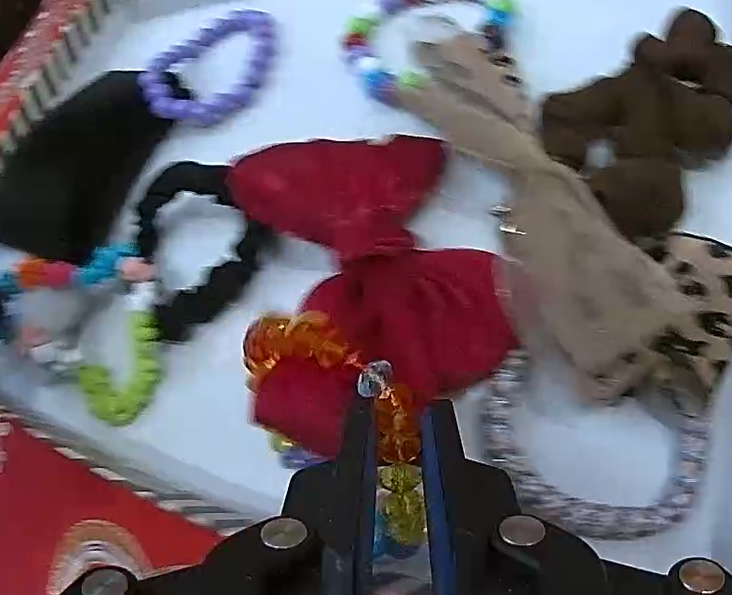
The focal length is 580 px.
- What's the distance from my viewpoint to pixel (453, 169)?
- 0.182m
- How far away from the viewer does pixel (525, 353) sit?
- 0.149m
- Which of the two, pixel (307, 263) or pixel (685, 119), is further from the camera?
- pixel (307, 263)
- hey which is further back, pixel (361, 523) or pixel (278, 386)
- pixel (278, 386)
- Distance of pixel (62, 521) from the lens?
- 0.192m
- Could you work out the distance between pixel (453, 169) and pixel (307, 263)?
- 0.056m
